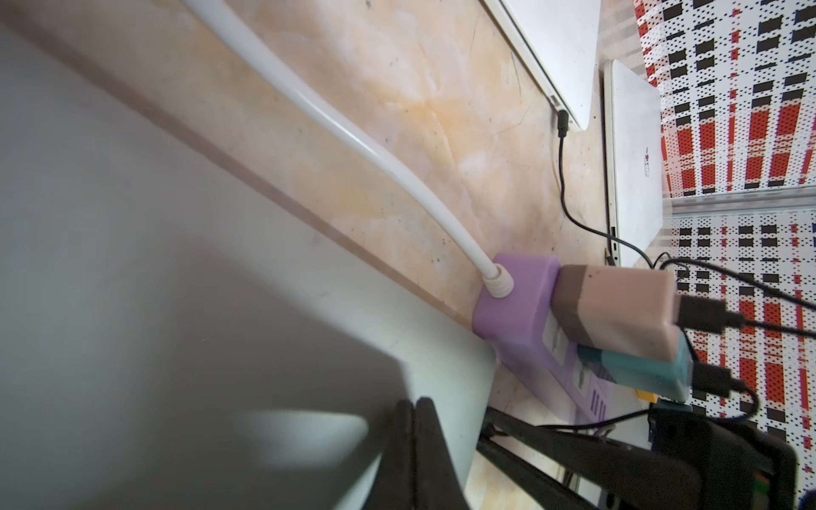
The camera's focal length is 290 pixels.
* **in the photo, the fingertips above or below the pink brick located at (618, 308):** below
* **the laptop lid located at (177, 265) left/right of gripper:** left
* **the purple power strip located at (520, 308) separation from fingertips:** 71 millimetres
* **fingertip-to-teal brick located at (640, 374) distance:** 130 millimetres
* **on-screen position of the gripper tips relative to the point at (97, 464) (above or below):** above
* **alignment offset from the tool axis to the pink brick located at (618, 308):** right: 88 millimetres, up: 13 millimetres
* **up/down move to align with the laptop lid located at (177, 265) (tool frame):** up: 60 millimetres
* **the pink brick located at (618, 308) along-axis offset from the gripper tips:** 36 millimetres
